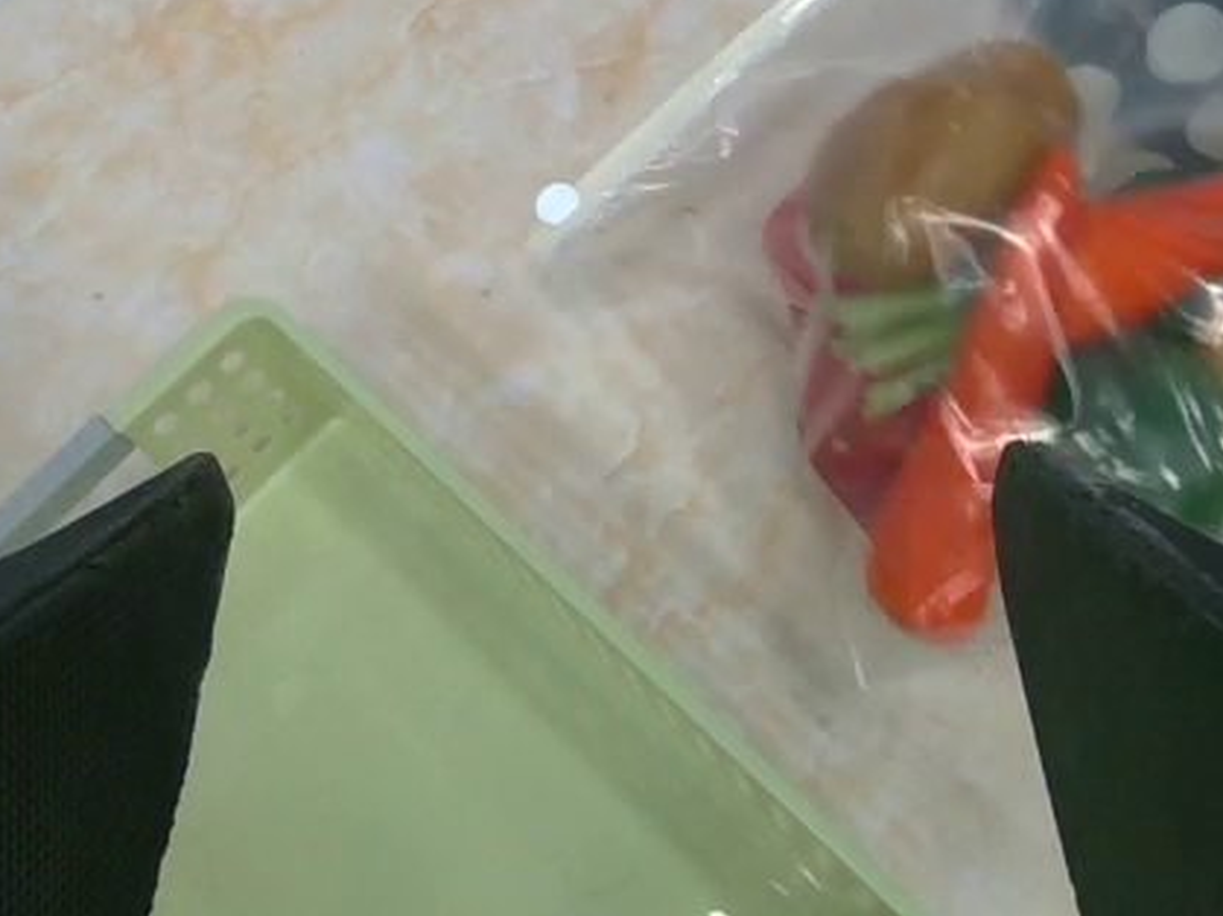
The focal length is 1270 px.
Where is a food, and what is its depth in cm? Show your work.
Location: (938, 144)
Edge pixels: (828, 261), (1039, 51)
Apparent size = sqrt((1039 - 828)^2 + (261 - 51)^2) = 298 px
True size: about 9.3 cm
Distance from the camera = focal length * true size / apparent size = 1270 * 9.3 / 298 = 39.6 cm
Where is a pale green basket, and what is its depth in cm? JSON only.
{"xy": [491, 829], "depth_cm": 40.9}
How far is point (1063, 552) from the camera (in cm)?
12.4
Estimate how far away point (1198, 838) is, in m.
0.096
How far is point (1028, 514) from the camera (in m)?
0.135
